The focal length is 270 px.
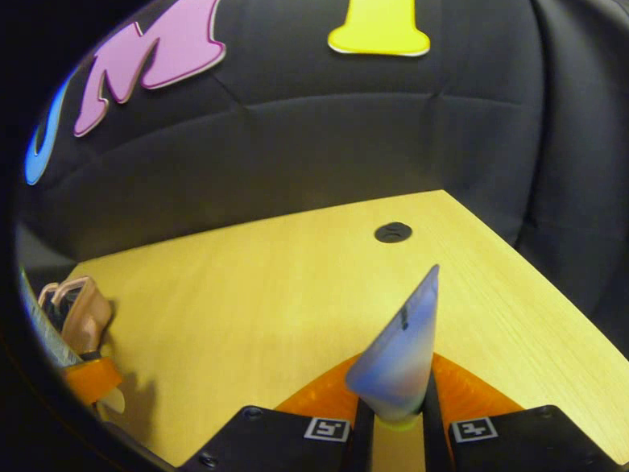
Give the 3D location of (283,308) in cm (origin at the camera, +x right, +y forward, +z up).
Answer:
(-3.7, 26.6, -8.5)

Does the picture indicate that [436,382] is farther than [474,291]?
No

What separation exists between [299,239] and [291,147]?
0.538 feet

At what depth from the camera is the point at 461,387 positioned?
0.08m

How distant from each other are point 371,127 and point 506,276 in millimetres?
318

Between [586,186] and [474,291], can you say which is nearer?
[474,291]

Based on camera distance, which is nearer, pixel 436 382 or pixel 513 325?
pixel 436 382

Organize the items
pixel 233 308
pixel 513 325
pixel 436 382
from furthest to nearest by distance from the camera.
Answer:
1. pixel 233 308
2. pixel 513 325
3. pixel 436 382

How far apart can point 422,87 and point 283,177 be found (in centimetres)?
28.4

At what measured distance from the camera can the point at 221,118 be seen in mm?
351

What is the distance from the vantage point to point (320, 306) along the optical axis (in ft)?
0.84

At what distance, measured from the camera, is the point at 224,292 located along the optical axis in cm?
31.3

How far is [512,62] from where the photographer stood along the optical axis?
272 mm

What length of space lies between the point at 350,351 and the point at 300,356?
4.5cm

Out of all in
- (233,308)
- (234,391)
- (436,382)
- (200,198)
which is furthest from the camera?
(200,198)

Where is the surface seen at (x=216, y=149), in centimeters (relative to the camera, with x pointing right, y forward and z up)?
(-17.1, 38.5, 15.5)

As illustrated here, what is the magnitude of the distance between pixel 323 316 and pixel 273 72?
37.3cm

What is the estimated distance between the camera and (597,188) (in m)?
0.26

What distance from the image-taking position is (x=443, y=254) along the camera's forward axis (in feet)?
0.92

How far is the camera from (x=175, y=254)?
44.7 cm

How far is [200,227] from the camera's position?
49.3cm

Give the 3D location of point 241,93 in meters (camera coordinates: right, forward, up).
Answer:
(-0.130, 0.329, 0.237)

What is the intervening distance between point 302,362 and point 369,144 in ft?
1.20
